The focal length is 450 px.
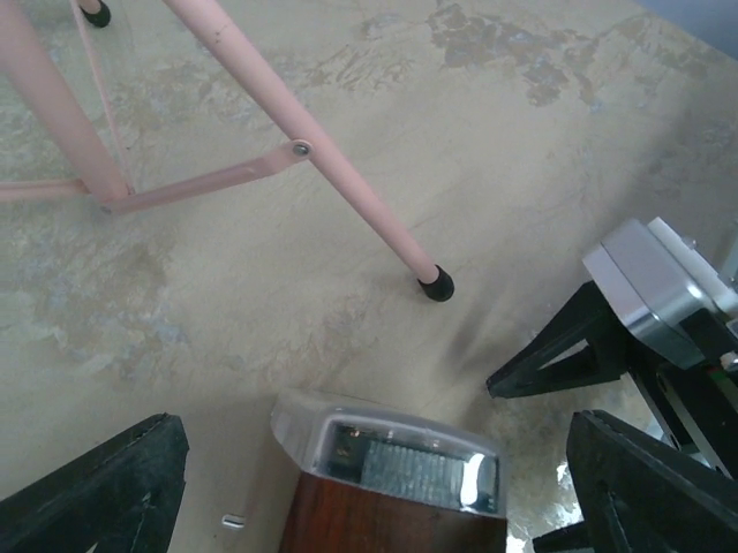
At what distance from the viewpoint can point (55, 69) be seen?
0.18m

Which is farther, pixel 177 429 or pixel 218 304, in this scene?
pixel 218 304

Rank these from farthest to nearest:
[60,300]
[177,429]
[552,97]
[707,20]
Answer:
[707,20] → [552,97] → [60,300] → [177,429]

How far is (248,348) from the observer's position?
10.99 inches

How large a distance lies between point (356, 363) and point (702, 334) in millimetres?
191

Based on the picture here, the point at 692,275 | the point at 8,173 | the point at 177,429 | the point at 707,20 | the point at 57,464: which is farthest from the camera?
the point at 707,20

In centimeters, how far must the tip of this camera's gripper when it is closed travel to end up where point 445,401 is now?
19.7

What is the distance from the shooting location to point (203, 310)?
0.935 ft

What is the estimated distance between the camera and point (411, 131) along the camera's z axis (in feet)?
1.21

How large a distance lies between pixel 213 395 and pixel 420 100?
0.940 ft

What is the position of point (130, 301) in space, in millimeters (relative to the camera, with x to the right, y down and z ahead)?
(-151, 15, 281)

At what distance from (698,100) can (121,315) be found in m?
0.54

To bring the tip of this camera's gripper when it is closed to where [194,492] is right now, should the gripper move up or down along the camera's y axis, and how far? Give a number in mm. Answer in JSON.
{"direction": "down", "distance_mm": 83}

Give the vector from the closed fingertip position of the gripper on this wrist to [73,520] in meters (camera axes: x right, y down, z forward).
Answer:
(-0.042, 0.000, -0.034)

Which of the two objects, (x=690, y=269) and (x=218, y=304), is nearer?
(x=690, y=269)

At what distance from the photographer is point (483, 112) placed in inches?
15.36

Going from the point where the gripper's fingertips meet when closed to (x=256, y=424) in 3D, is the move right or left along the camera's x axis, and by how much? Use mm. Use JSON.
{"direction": "left", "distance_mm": 68}

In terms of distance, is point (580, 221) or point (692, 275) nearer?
point (692, 275)

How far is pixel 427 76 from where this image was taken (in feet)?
1.31

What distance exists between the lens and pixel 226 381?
0.882ft

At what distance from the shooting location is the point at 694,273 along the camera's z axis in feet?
0.44

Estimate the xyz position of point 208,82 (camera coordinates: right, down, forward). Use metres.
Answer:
(-0.132, -0.159, 0.364)

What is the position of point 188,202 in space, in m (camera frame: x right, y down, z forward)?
(-0.128, -0.053, 0.316)

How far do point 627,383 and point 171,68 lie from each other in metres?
0.42

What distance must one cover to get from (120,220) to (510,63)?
0.36 metres

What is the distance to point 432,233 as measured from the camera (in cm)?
33.2

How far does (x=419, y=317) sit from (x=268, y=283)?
10.3cm
